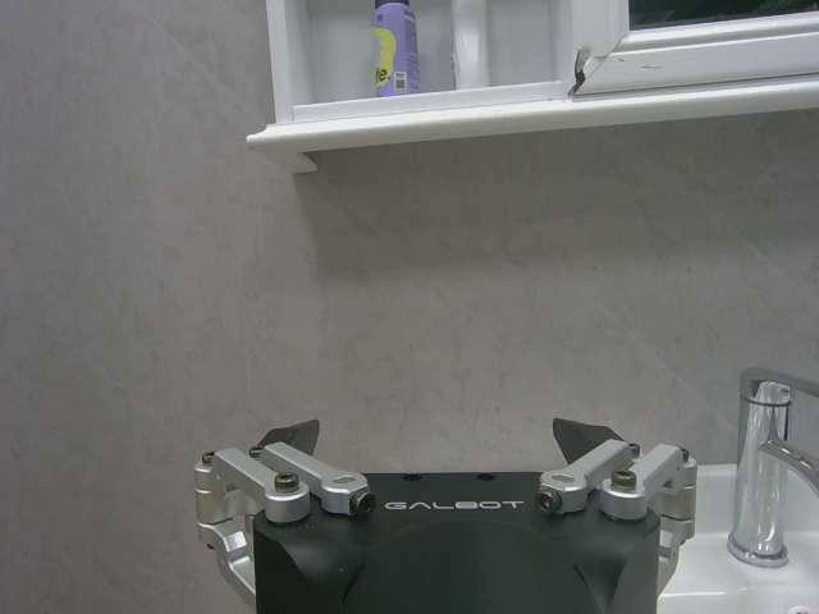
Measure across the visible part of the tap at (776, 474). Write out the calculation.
Physical size ≈ 19.6 cm
Edge pixels: (769, 567), (784, 373)
Size in the image = √((784 - 769)² + (567 - 373)²) = 195 px
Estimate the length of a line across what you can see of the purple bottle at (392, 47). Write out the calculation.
Physical size ≈ 3.7 cm
Edge pixels: (377, 48), (416, 47)
Size in the image = √((416 - 377)² + (48 - 47)²) = 39 px
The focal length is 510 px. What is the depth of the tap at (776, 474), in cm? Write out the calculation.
Distance from the camera = focal length · physical size / size in the image = 510 · 19.6 / 195 = 51.3 cm
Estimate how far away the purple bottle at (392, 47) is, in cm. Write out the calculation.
Distance from the camera = focal length · physical size / size in the image = 510 · 3.7 / 39 = 48.4 cm
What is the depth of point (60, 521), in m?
0.649
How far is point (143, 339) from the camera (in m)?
0.617
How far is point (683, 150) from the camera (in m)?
0.543
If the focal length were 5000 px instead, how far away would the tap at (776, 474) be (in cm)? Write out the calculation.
Distance from the camera = focal length · physical size / size in the image = 5000 · 19.6 / 195 = 502.6 cm
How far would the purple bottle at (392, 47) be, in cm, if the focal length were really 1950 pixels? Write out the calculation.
Distance from the camera = focal length · physical size / size in the image = 1950 · 3.7 / 39 = 185.0 cm
